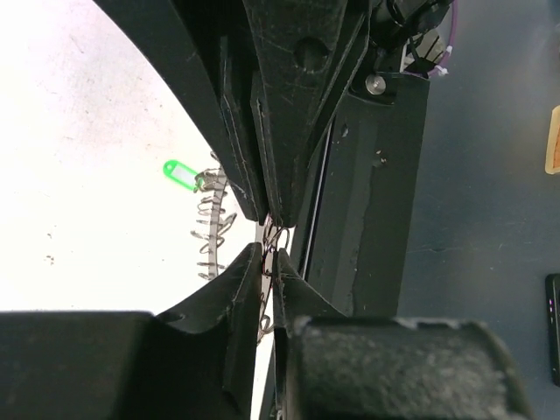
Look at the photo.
Tell me the distance from the viewpoint to the point at [312, 307].
0.082 meters
Tell me the distance from the viewpoint to the point at [530, 192].
0.530 meters
Tell me the distance from the viewpoint to the point at [369, 179].
0.466 meters
Tell me the distance from the viewpoint to the point at [138, 340].
0.034 meters
Tell me the distance from the viewpoint to the point at [409, 121].
0.486 meters
